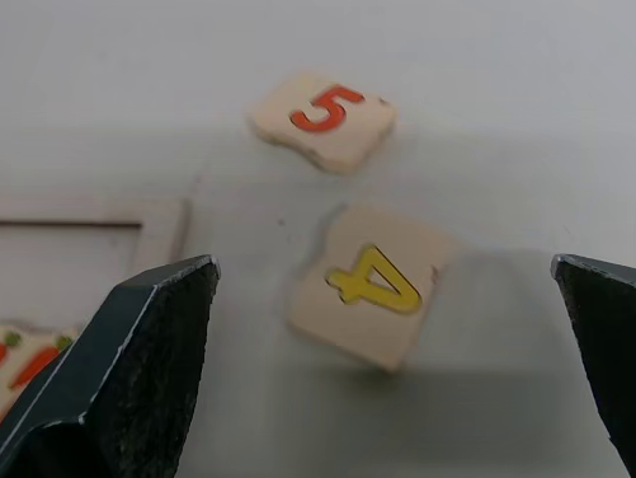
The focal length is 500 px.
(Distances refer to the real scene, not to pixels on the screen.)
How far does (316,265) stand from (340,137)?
1.54 inches

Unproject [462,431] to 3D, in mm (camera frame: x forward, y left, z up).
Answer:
(92, -27, -36)

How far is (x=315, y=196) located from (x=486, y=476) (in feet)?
0.24

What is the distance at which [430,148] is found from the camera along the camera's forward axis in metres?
0.13

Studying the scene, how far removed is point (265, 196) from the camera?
12.7cm

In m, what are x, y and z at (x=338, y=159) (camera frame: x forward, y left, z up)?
(0.131, -0.005, 0.021)

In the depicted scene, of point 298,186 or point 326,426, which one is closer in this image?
point 326,426

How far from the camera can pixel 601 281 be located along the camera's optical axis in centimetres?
8.3

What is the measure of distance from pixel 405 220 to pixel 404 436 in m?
0.05

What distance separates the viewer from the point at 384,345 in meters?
0.10

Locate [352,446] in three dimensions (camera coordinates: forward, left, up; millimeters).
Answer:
(93, -6, -39)

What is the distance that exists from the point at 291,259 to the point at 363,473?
0.05 m

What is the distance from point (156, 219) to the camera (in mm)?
123

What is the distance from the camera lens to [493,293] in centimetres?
10.8

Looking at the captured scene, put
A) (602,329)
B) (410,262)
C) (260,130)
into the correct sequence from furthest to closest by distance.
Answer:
1. (260,130)
2. (410,262)
3. (602,329)

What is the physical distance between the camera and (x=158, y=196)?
128mm

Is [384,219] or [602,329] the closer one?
[602,329]

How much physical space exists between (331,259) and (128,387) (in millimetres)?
59

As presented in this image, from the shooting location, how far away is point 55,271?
0.12 m

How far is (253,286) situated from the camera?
0.369 feet

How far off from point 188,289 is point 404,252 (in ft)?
0.16

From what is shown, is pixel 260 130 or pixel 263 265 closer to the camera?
pixel 263 265

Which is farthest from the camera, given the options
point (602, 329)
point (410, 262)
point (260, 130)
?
point (260, 130)
